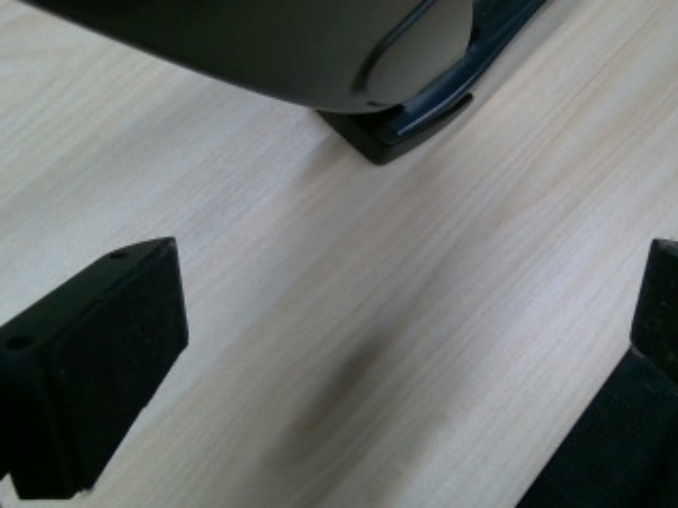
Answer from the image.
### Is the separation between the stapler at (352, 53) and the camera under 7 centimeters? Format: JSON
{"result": false}

